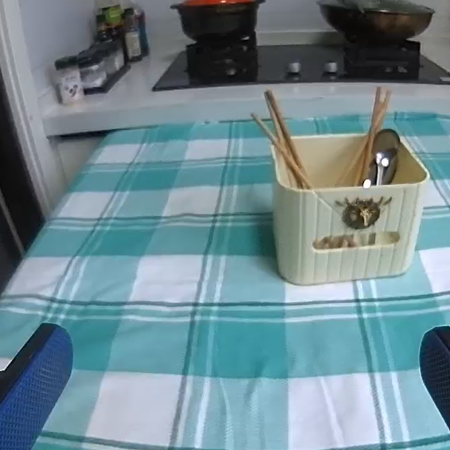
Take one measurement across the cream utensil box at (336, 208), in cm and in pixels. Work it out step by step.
True span: about 15.9 cm
Edges: (273, 211), (422, 206)
Span in pixels = sqrt((422 - 273)^2 + (211 - 206)^2) = 149 px
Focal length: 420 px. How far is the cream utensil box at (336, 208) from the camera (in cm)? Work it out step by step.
Depth = focal length * true span / span in pixels = 420 * 15.9 / 149 = 44.8 cm
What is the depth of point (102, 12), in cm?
110.1
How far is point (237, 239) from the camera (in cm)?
53.9
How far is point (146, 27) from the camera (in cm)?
128.5
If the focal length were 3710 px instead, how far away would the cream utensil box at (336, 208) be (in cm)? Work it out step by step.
Depth = focal length * true span / span in pixels = 3710 * 15.9 / 149 = 395.9 cm
